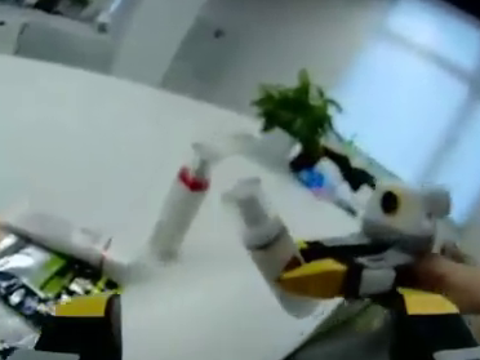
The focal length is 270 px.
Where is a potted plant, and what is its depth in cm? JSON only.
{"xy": [300, 109], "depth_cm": 106.7}
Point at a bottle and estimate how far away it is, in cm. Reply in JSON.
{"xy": [267, 240], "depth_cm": 18.4}
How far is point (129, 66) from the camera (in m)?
2.515
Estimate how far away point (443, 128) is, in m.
1.799
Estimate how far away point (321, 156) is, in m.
1.095
